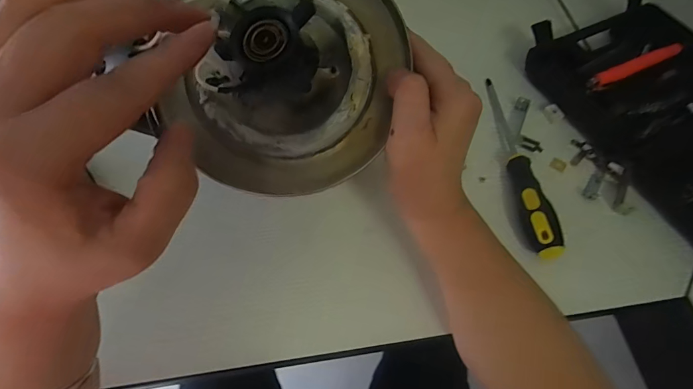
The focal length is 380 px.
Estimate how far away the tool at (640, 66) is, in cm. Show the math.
Opposite edges: (589, 85), (681, 45)
Actual size across the line of sight ≈ 11.5 cm
Size in the image = √((681 - 589)² + (85 - 45)²) = 100 px
Distance from the camera = focal length × actual size / size in the image = 380 × 11.5 / 100 = 43.7 cm
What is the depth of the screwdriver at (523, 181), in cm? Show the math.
Opposite edges: (489, 78), (549, 258)
Actual size across the line of sight ≈ 19.1 cm
Size in the image = √((549 - 489)² + (258 - 78)²) = 190 px
Distance from the camera = focal length × actual size / size in the image = 380 × 19.1 / 190 = 38.2 cm
